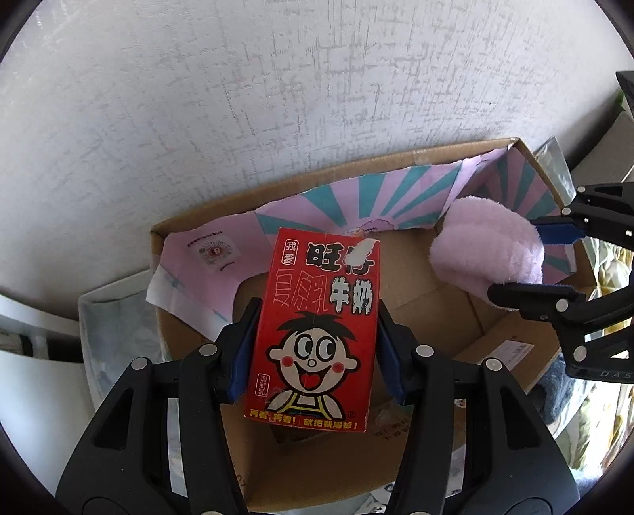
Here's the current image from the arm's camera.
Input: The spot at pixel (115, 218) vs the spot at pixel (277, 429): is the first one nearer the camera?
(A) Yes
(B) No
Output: (A)
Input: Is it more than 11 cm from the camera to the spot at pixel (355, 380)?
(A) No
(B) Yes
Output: (A)
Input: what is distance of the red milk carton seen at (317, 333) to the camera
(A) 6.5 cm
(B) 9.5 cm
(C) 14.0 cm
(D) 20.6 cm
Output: (B)
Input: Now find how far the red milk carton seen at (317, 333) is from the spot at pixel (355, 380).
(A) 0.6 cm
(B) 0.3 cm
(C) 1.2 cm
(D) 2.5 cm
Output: (D)
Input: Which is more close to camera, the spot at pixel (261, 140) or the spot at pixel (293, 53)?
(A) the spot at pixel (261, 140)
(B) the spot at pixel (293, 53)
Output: (B)
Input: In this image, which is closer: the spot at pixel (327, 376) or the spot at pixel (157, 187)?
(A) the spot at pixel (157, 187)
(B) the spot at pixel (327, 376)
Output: (B)
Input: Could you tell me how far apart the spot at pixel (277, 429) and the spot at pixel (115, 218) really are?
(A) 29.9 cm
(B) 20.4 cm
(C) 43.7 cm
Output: (B)
